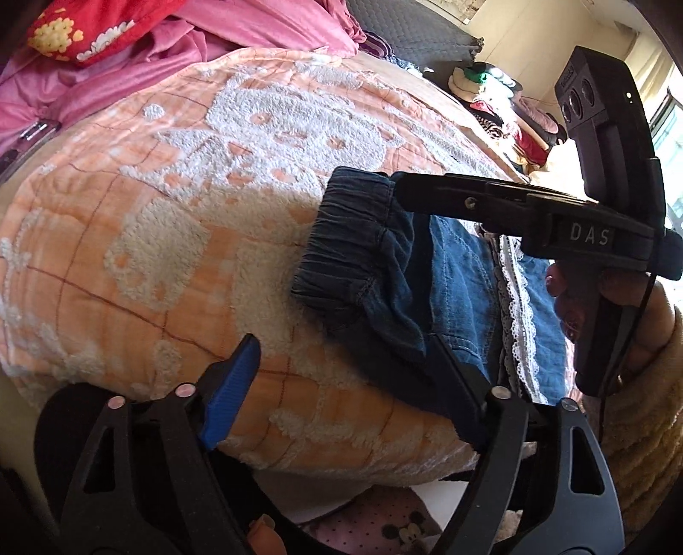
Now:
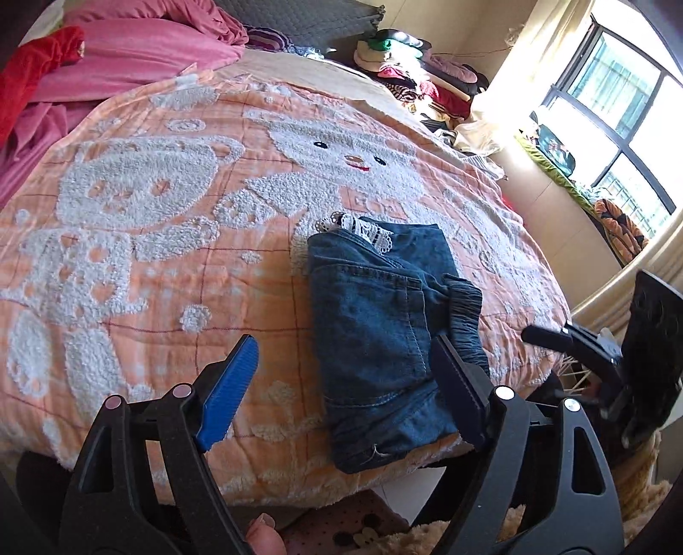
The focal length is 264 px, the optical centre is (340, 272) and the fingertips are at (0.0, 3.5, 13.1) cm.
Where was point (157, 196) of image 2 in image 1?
[334, 149]
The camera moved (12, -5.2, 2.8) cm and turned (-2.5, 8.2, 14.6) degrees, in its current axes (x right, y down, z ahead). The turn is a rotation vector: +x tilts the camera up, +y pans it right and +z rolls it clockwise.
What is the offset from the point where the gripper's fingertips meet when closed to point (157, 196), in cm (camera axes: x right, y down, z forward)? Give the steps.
Match in image 1: (334, 149)
Lens distortion: too large to triangulate
Depth ~ 22.4 cm
Right of the camera ~ -19.7 cm
Down from the camera ~ -8.1 cm
From the fingertips = (right, down, depth) - fingertips = (-19.7, -8.1, 22.4) - (0.0, 3.5, 13.1) = (-19.7, -11.6, 9.3) cm
If I closed now, would that point be between the fingertips? no
